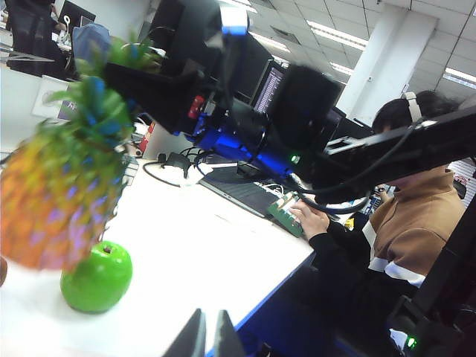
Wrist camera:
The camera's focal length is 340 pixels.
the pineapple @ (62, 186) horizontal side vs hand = Left.
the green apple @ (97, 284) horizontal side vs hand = Left.
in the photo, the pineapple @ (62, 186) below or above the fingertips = Above.
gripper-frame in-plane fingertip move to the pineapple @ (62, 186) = 136 millimeters to the left, 55 millimeters down.
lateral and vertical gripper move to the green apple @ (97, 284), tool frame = 159 millimeters to the left, 209 millimeters down.
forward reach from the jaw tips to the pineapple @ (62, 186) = 165 millimeters.
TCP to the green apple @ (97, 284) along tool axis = 211 millimeters.
